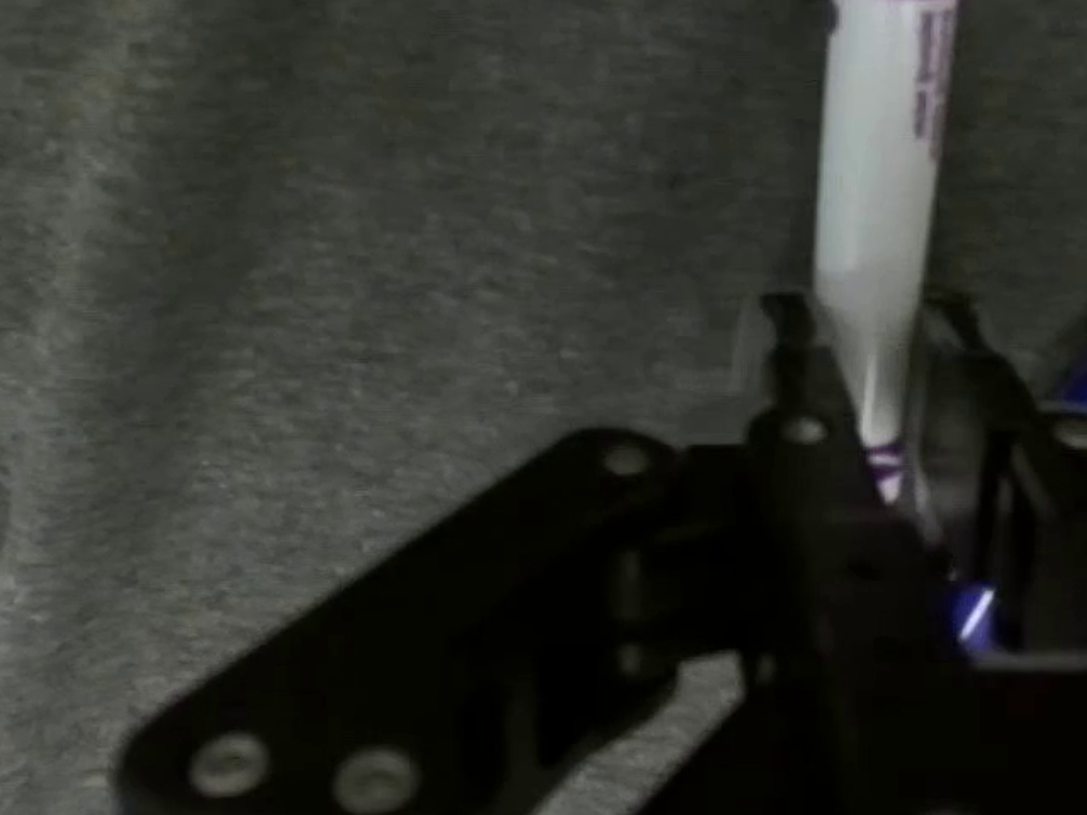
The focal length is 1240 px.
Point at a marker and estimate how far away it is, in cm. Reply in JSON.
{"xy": [887, 102], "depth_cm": 15.3}
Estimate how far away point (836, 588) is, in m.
0.094
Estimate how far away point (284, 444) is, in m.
0.196
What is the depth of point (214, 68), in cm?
17.4
